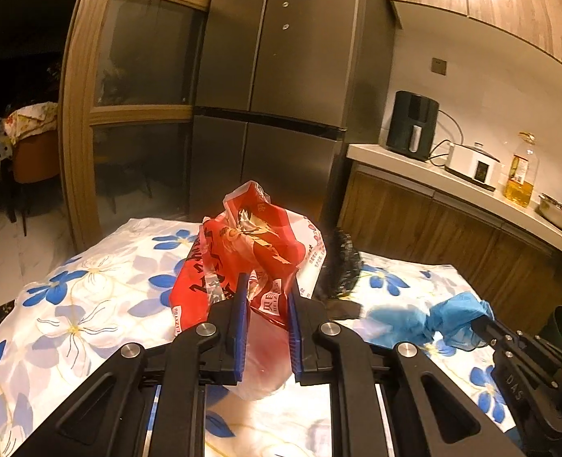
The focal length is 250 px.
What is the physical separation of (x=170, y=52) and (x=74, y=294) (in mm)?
1144

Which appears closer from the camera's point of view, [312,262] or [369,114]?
[312,262]

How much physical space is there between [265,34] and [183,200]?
0.928 meters

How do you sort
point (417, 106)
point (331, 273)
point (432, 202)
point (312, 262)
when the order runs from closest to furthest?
point (312, 262) → point (331, 273) → point (432, 202) → point (417, 106)

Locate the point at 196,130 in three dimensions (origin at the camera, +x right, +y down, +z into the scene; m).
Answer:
(-0.383, -0.446, 1.040)

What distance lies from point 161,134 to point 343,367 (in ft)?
4.010

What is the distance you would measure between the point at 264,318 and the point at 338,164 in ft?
2.542

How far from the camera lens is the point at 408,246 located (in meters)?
0.833

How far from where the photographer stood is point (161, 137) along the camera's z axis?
1.032m

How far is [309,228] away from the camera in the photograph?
166 millimetres

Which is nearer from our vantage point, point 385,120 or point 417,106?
point 417,106

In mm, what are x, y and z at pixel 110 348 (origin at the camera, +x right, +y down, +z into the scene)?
(-157, 115, 175)

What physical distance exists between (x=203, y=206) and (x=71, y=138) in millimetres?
690

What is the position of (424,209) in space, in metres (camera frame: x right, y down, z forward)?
(0.495, -0.063, 0.765)

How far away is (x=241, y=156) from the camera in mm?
942

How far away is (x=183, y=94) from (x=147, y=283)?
110.2cm

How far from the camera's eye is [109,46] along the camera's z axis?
600mm

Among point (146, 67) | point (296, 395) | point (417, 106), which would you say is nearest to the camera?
point (296, 395)

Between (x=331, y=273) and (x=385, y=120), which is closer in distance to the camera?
(x=331, y=273)

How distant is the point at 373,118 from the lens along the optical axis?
1023 mm

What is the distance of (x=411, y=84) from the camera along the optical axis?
1054 millimetres

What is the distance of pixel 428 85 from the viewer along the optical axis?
1004 millimetres

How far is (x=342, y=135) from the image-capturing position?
2.503 feet
